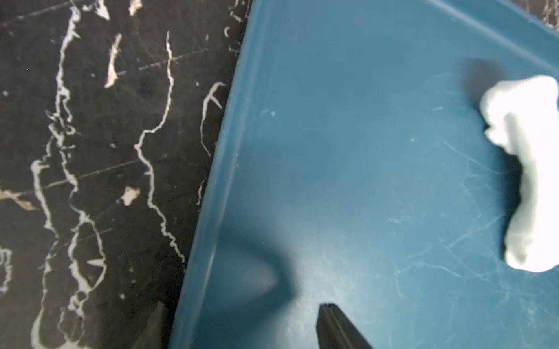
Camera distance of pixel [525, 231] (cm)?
14.7
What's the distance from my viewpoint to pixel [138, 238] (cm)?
9.2
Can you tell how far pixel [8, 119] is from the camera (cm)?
7.5
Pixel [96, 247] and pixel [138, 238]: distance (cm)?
1.4
